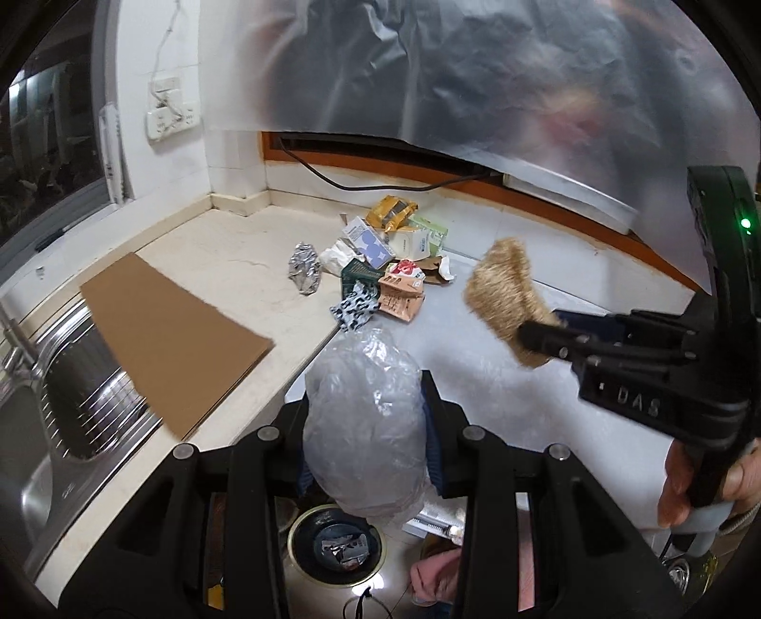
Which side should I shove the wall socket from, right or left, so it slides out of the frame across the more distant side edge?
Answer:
left
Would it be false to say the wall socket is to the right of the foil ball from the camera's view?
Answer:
yes
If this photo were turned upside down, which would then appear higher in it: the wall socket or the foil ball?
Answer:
the foil ball
